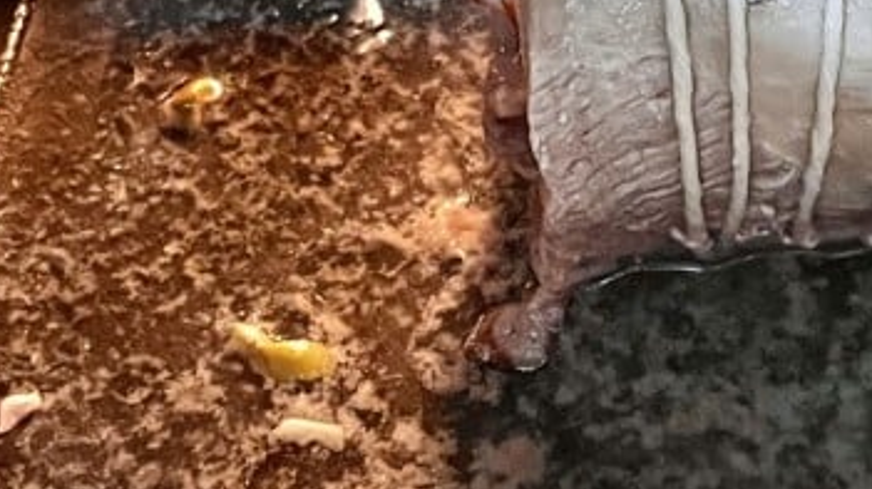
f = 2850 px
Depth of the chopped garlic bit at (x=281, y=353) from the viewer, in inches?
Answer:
19.4 in
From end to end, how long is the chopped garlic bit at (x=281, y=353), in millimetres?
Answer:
19 mm
